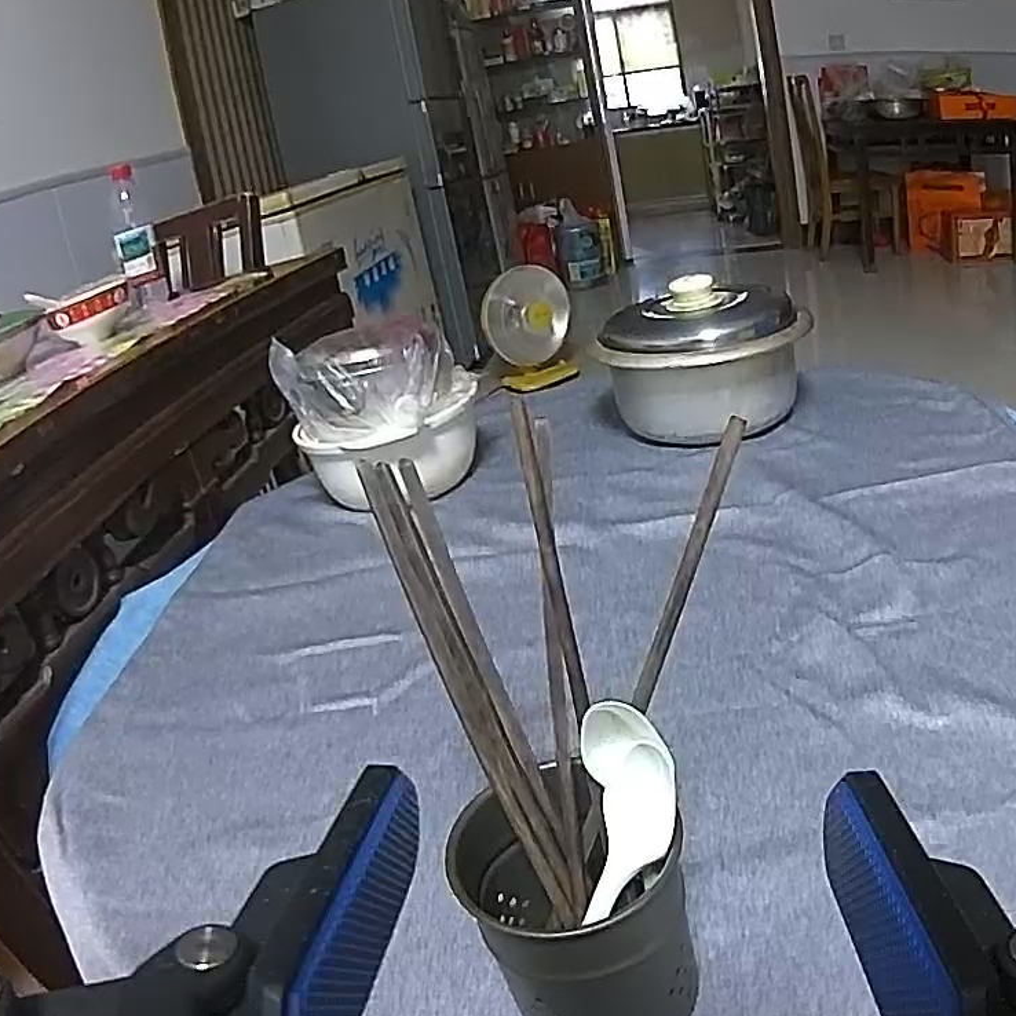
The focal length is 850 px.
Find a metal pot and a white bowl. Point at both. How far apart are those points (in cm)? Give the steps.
Metal pot: pixel (694, 355), depth ~ 72.9 cm
White bowl: pixel (442, 449), depth ~ 75.0 cm
Difference across the image ~ 23.9 cm
Depth difference = 75.0 - 72.9 = 2.1 cm
Straight-line distance = sqrt(difference across the image**2 + depth difference**2) = sqrt(23.9**2 + 2.1**2) = 24.0 cm
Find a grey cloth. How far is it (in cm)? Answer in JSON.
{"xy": [916, 598], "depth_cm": 51.7}
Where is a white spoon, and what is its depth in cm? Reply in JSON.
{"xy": [633, 766], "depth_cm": 26.8}
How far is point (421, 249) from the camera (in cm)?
279.1
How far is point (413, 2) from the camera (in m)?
2.648
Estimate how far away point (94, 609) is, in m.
0.640
